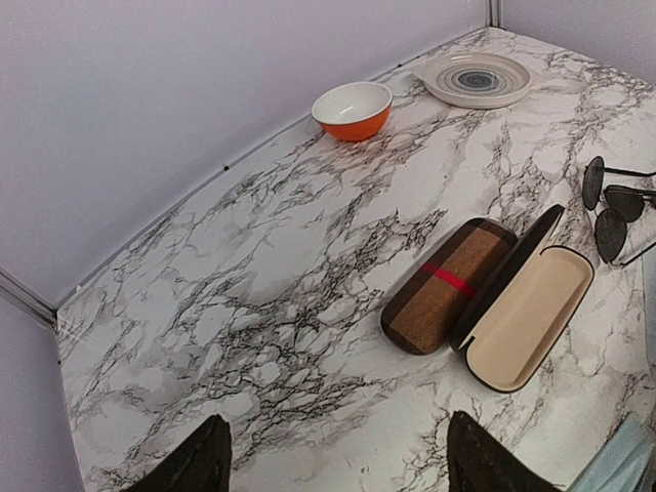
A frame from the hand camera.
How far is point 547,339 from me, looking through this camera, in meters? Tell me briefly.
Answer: The distance from the camera to point 547,339 is 0.248m.
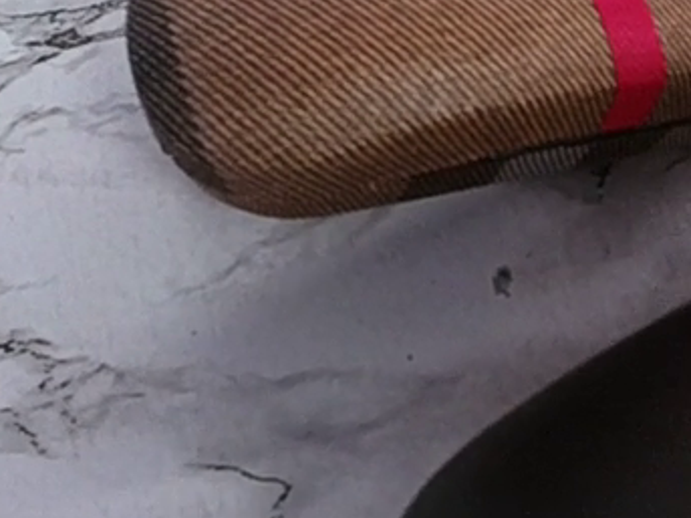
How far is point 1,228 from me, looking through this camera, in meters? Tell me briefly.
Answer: The distance from the camera to point 1,228 is 0.116m.
